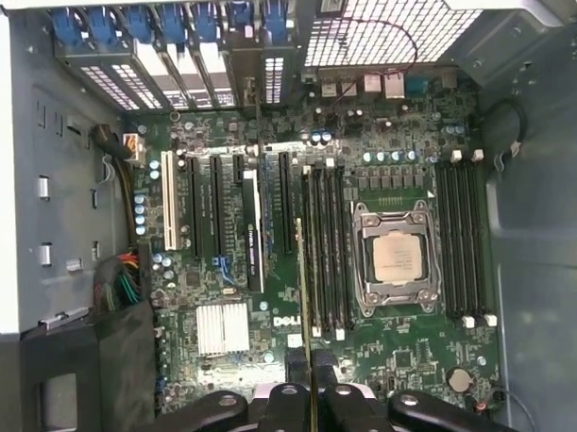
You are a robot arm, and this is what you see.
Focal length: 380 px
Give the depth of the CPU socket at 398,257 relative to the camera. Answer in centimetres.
33.3 cm
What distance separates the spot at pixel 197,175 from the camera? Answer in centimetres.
33.5 cm
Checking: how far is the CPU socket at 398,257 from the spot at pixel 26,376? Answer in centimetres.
27.7 cm
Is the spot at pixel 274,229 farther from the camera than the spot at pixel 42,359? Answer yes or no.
Yes
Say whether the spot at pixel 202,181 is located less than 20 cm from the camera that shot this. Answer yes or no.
No
